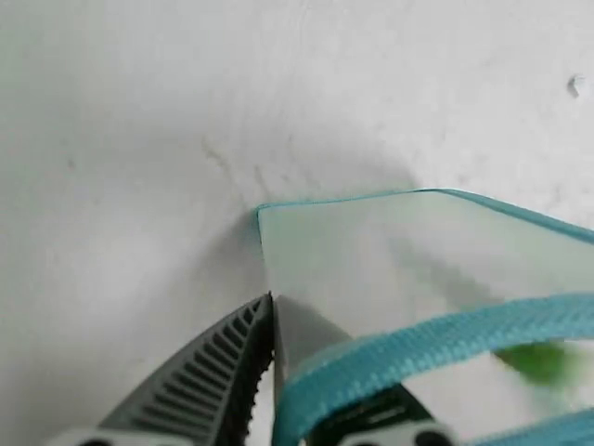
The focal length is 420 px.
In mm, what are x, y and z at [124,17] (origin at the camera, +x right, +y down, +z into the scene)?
(-117, -142, 288)

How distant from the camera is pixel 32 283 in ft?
0.89

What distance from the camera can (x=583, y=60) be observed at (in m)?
0.28

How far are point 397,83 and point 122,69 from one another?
7.32 inches

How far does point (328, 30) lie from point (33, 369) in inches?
11.57

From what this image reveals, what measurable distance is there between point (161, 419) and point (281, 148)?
21.8 cm

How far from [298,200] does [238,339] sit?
17.1cm

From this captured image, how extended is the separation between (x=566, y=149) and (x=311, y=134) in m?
0.17

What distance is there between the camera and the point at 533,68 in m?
0.28

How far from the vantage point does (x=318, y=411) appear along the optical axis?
0.266ft

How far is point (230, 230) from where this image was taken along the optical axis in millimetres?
275

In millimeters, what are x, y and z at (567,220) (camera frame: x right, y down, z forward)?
(176, -3, 274)

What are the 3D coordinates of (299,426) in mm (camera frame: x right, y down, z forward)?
(1, 39, 81)

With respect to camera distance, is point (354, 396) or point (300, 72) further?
point (300, 72)

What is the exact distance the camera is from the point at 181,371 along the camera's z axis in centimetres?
9.5

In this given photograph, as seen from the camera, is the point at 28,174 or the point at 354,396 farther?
the point at 28,174

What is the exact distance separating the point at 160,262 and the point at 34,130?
0.402ft

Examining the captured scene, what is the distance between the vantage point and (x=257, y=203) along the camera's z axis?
0.28 meters

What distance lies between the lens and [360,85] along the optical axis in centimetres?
28.2

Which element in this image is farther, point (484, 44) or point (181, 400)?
point (484, 44)

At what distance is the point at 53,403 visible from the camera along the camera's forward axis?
0.27 m
